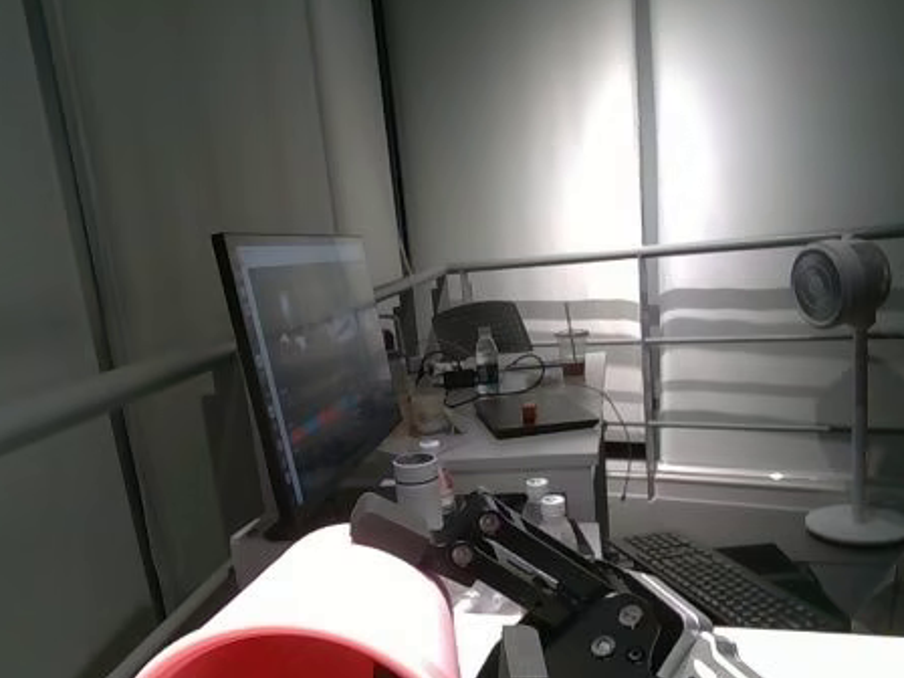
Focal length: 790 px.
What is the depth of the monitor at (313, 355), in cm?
111.9
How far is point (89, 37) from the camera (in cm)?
125.2
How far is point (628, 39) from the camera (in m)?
2.698
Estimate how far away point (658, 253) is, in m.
2.836
